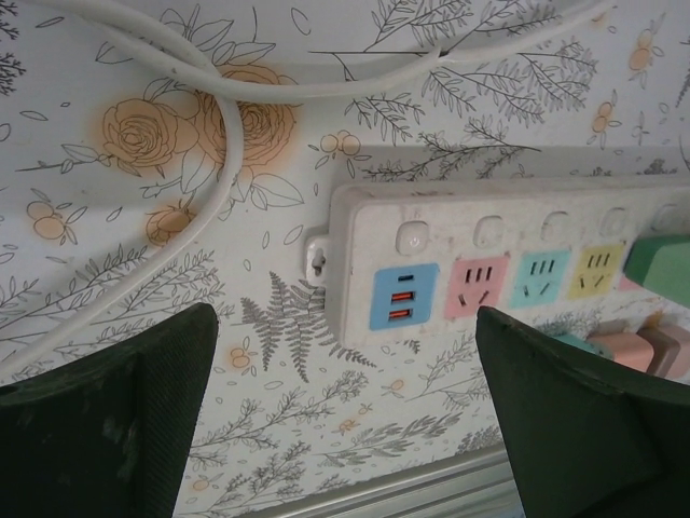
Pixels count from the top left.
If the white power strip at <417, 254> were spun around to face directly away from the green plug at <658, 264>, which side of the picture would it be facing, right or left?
left
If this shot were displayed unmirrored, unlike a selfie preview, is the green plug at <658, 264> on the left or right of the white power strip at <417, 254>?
right
